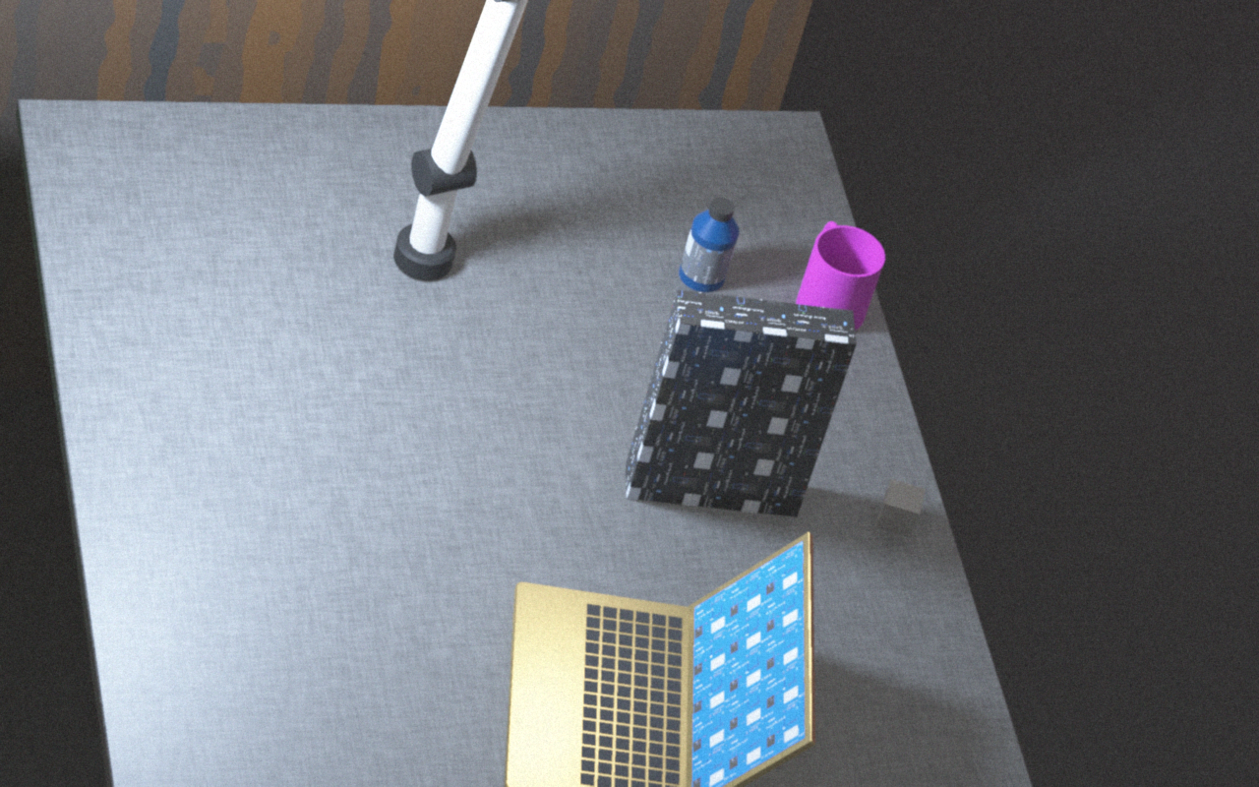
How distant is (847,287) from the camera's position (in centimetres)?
519.8

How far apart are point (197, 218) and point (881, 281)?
1.490 m

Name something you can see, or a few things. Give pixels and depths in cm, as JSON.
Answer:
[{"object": "bottle", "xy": [710, 247], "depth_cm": 520.6}, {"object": "mug", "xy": [842, 271], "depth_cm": 529.4}]

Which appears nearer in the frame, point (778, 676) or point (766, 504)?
point (778, 676)

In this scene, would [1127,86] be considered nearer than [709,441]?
No

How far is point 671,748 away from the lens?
4.731 metres

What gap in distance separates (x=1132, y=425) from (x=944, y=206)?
1.604ft

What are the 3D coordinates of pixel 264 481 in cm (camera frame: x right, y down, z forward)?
(-42.1, 10.1, 490.0)

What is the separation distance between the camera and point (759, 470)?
16.297ft

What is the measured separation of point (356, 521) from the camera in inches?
192.35

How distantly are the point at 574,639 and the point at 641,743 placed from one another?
0.158 meters

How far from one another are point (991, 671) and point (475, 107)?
2.916 ft

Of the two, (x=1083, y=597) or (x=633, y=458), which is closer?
(x=633, y=458)

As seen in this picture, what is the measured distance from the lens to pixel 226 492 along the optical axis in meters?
4.877

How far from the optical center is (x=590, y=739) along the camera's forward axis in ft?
15.475

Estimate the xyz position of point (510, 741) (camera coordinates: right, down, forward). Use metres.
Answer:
(-0.131, 0.384, 4.693)

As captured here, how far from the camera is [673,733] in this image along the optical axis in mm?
4747

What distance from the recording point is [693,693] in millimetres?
4783
